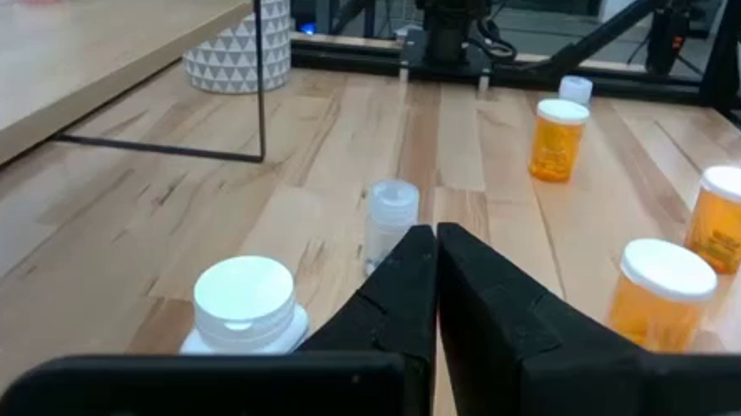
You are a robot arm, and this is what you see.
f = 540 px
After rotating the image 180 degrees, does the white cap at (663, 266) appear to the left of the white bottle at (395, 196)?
yes
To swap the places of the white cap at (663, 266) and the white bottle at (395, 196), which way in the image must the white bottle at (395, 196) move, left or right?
right
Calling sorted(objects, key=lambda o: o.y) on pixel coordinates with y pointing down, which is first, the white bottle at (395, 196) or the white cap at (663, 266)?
the white bottle
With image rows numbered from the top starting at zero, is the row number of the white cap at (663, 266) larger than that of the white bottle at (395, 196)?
yes
